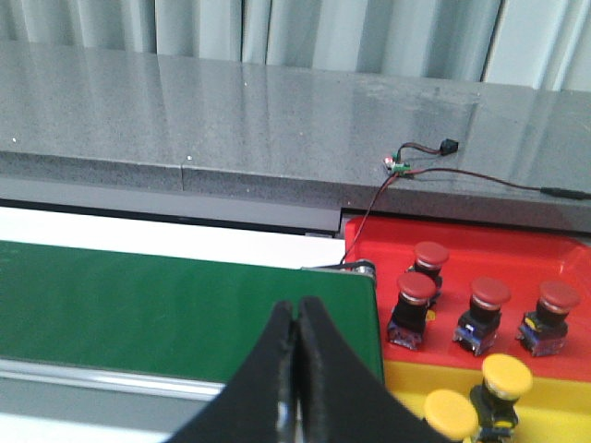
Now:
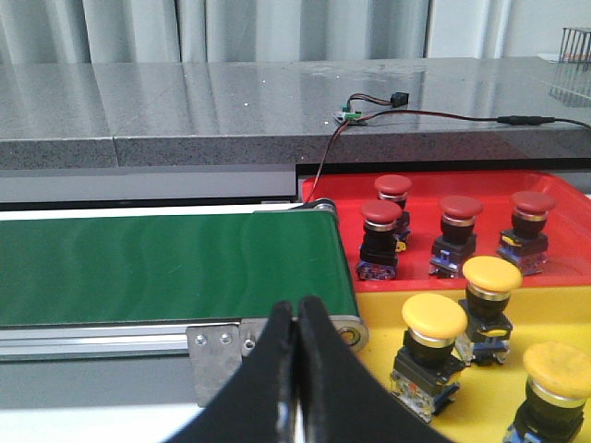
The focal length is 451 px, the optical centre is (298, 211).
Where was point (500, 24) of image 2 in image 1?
[562, 58]
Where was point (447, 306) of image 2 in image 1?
[462, 408]
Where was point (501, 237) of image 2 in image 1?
[524, 319]
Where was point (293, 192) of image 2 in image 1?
[335, 228]
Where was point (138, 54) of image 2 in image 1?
[201, 48]
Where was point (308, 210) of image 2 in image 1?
[349, 273]
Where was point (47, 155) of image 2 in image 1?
[122, 174]
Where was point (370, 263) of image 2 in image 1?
[400, 327]
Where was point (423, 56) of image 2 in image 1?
[481, 78]
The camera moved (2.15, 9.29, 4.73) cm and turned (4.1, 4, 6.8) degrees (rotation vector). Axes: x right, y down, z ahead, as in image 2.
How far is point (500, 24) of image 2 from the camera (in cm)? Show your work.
Same point in image 1: (562, 58)
Lens distortion: small
Without the rotation = (562, 58) rotated by (-4.1, -4, -6.8) degrees = (499, 71)
Disparity in y = 71 - 24 = 47 px
Pixels from centre = 71 - 211 = -140 px
Depth = (focal length * move down - pixels from centre * move ahead) / disparity = (451 * 9.29 - (-140) * 4.73) / 47 = (4189.79 - (-662.2)) / 47 = 4851.99 / 47 = 103.2 cm
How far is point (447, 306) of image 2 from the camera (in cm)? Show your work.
Same point in image 1: (462, 408)
Lens distortion: small
Without the rotation = (462, 408) rotated by (-4.1, -4, -6.8) degrees = (456, 423)
Disparity in y = 423 - 306 = 117 px
Pixels from centre = 423 - 211 = 212 px
Depth = (focal length * move down - pixels from centre * move ahead) / disparity = (451 * 9.29 - 212 * 4.73) / 117 = (4189.79 - 1002.76) / 117 = 3187.03 / 117 = 27.2 cm
